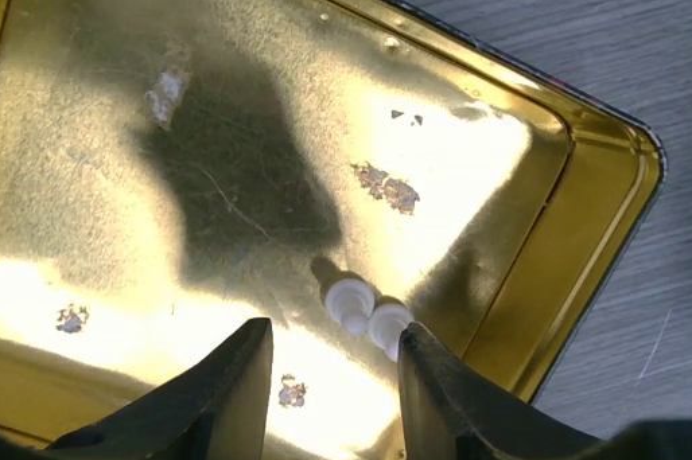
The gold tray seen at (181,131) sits 3.0 in from the gripper's fingertips.
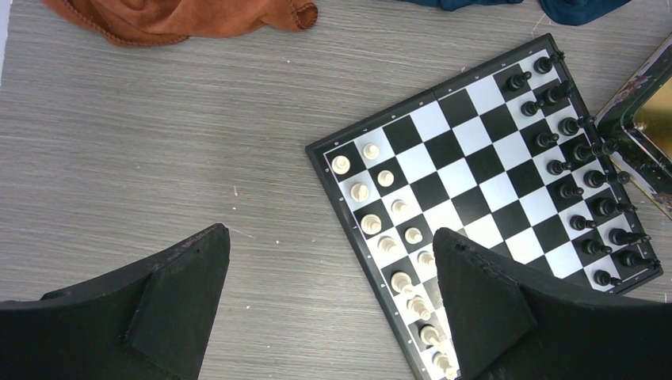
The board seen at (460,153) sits 9.5 in from the gripper's fingertips.
